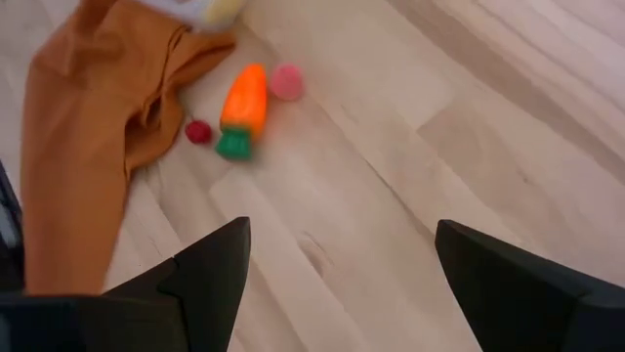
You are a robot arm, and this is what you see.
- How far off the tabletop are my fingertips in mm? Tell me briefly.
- The tips are 161 mm up.
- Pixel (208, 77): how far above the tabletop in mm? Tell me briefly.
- It's 0 mm up.
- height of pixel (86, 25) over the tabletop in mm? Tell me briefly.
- Its height is 25 mm.
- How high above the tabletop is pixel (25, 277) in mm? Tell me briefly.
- It's 21 mm up.
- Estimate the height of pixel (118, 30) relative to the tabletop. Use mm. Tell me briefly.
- It's 16 mm up.
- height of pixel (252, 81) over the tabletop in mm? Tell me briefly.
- Its height is 29 mm.
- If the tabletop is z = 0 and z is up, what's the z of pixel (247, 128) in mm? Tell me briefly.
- Its height is 28 mm.
